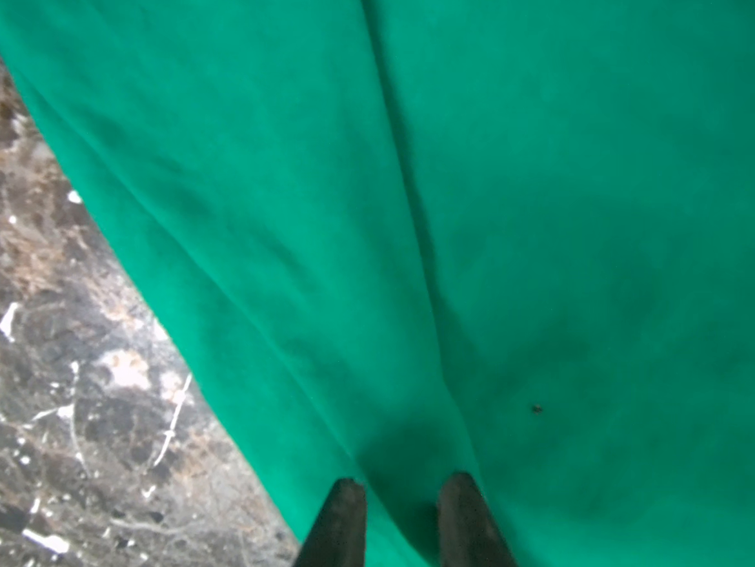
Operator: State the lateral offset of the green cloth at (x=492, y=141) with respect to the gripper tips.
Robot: About 1.9 centimetres right, I think.
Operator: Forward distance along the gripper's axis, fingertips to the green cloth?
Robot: Around 3.1 centimetres forward.
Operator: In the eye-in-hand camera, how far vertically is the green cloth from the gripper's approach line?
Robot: 6.6 centimetres up relative to the gripper axis.
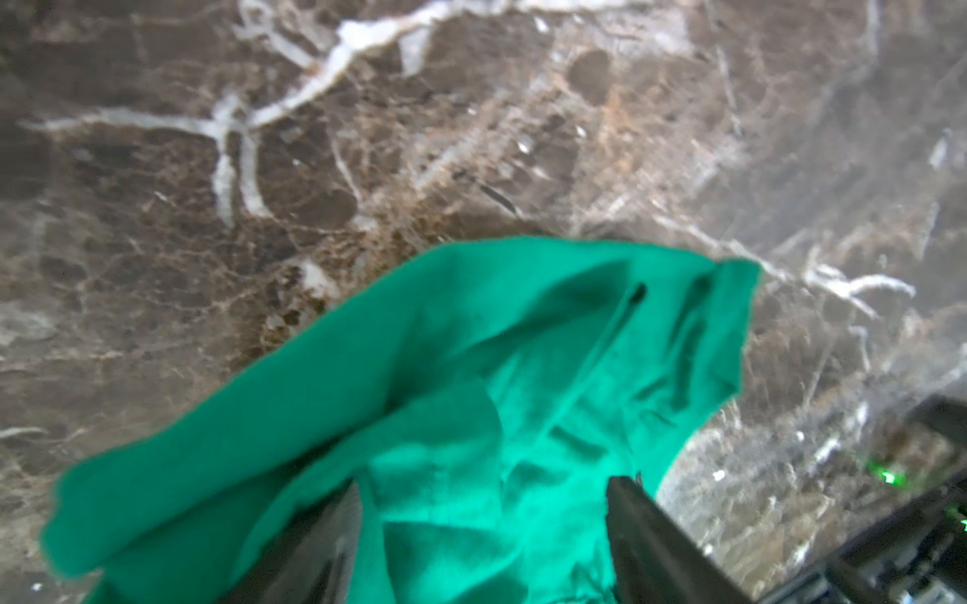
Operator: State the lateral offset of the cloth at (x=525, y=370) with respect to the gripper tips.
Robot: About 1.7 centimetres right, I think.
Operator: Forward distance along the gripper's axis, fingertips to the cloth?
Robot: Around 3.7 centimetres forward.
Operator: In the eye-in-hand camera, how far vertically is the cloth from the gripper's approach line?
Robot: 1.2 centimetres up relative to the gripper axis.
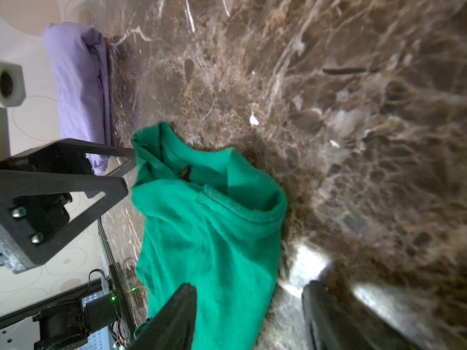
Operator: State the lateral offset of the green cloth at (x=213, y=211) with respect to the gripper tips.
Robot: About 2.1 centimetres left, I think.
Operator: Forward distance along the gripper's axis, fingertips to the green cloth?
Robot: Around 3.2 centimetres forward.
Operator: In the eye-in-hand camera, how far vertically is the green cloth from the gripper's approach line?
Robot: 2.0 centimetres up relative to the gripper axis.
